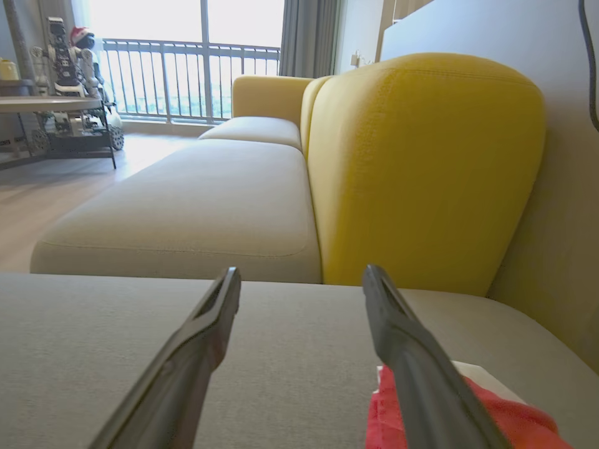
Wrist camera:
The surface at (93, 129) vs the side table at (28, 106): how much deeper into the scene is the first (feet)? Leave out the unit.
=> 3.4
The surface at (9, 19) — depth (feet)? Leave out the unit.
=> 8.6
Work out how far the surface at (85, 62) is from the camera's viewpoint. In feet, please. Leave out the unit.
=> 8.2
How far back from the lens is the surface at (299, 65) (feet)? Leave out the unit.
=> 11.3
